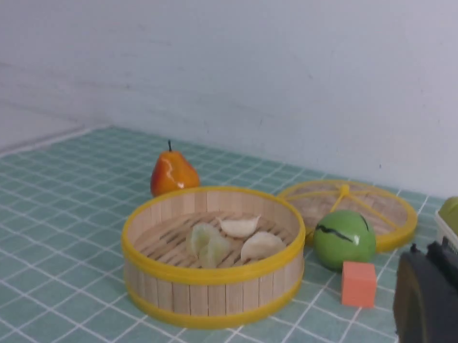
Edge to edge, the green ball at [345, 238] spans 8 cm.
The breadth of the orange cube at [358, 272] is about 4 cm.
